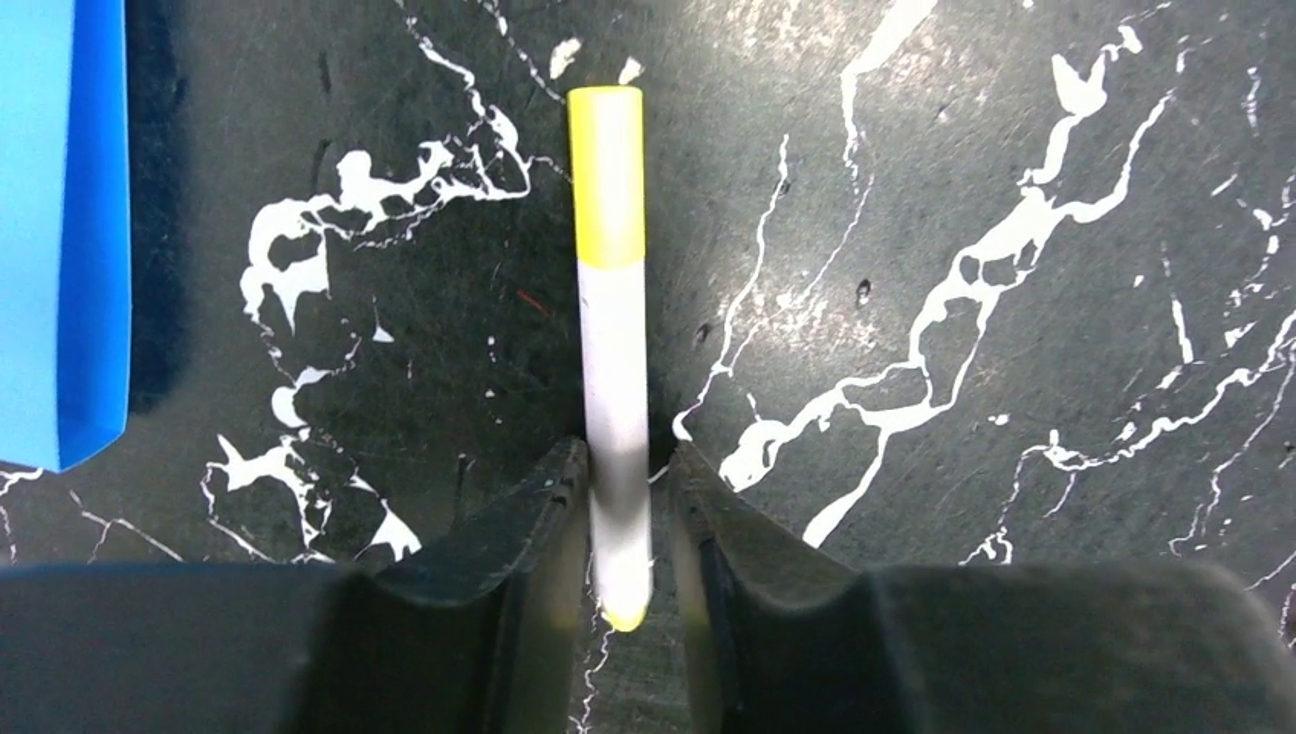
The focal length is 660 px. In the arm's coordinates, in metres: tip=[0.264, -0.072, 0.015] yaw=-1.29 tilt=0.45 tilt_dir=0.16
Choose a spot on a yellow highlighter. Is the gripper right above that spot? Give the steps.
Yellow highlighter: at (605, 107)
Spot straight below the gripper: (625, 451)
Error right in the picture ≈ -0.003 m
Error up in the picture ≈ 0.073 m
Picture right, in the arm's axes = (cos(yaw), sin(yaw)) = (cos(-1.29), sin(-1.29)) = (0.277, -0.961)
Picture up, in the arm's axes = (-sin(yaw), cos(yaw)) = (0.961, 0.277)
Move = error right · picture right + error up · picture up = -0.003 · (0.277, -0.961) + 0.073 · (0.961, 0.277) = (0.069, 0.023) m
Target = tip + move = (0.264, -0.072) + (0.069, 0.023) = (0.333, -0.049) m
Distance to move = √(0.069² + 0.023²) = 0.073 m
Lined up (within 0.02 m)? 0.073 ≥ 0.02, so no
